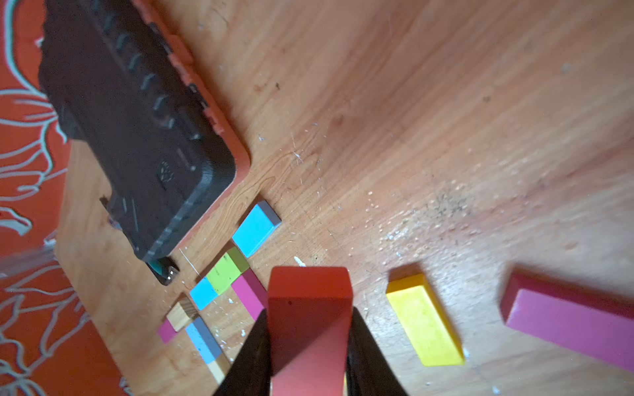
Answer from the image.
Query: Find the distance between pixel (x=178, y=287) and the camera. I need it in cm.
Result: Somewhere near 35.9 centimeters.
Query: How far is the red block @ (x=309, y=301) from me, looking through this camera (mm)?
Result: That's 72 millimeters.
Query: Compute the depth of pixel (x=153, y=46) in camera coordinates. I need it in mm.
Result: It's roughly 201 millimeters from the lens.
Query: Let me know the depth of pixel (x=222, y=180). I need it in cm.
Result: Depth: 19.4 centimeters.
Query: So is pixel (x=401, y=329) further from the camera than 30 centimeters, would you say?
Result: no
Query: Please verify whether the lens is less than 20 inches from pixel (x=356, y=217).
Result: yes
